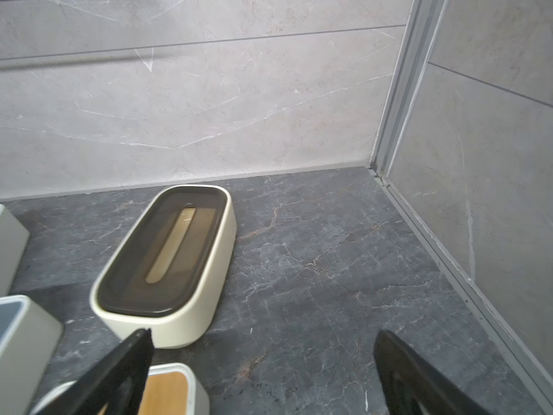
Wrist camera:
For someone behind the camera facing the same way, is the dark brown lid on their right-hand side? no
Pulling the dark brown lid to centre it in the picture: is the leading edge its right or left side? right
